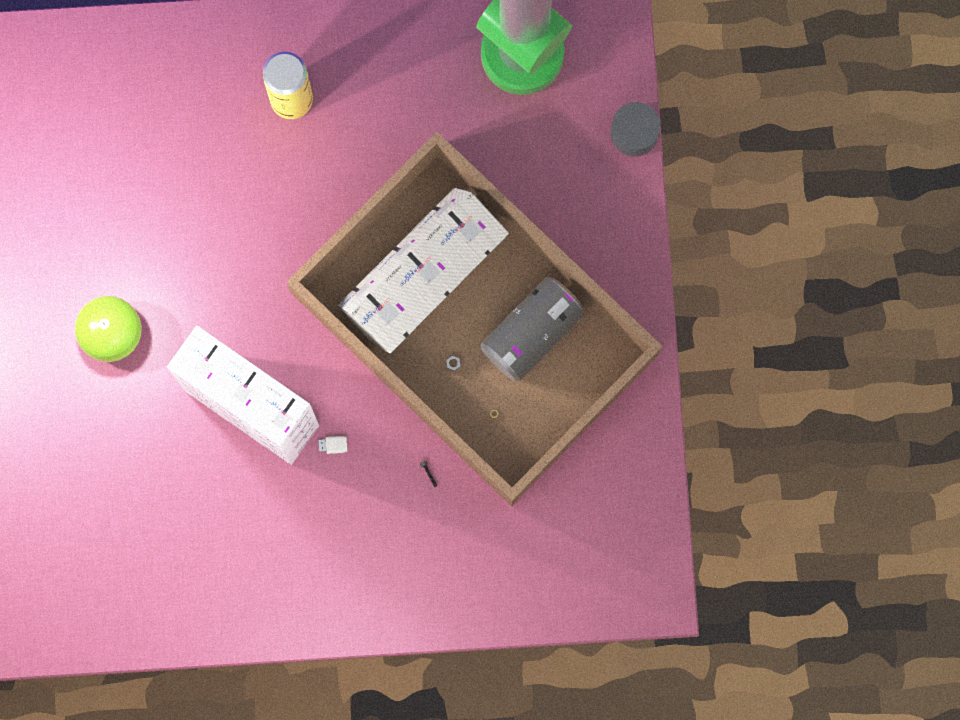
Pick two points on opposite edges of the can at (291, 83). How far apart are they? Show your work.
Physical size ≈ 5.2 cm
Opposite edges: (267, 91), (308, 79)
Size in the image = sqrt((308 - 267)^2 + (91 - 79)^2) = 43 px
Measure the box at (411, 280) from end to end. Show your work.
Physical size ≈ 21.0 cm
Opposite edges: (362, 330), (484, 208)
Size in the image = sqrt((484 - 362)^2 + (330 - 208)^2) = 173 px
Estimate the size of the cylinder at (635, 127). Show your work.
Physical size ≈ 6.7 cm
Opposite edges: (630, 155), (640, 102)
Size in the image = sqrt((640 - 630)^2 + (155 - 102)^2) = 54 px
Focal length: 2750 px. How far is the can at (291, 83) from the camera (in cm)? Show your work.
Distance = focal length * physical size / size in the image = 2750 * 5.2 / 43 = 332.6 cm
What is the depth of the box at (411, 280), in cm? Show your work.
Distance = focal length * physical size / size in the image = 2750 * 21.0 / 173 = 333.8 cm
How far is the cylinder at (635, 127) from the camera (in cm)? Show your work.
Distance = focal length * physical size / size in the image = 2750 * 6.7 / 54 = 341.2 cm
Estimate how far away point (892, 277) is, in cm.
407.2
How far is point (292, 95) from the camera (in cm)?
330.5
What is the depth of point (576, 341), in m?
3.379
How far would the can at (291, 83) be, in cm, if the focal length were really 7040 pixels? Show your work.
Distance = focal length * physical size / size in the image = 7040 * 5.2 / 43 = 851.3 cm
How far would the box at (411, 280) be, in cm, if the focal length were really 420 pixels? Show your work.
Distance = focal length * physical size / size in the image = 420 * 21.0 / 173 = 51.0 cm
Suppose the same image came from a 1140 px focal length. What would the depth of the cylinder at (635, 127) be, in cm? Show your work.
Distance = focal length * physical size / size in the image = 1140 * 6.7 / 54 = 141.4 cm
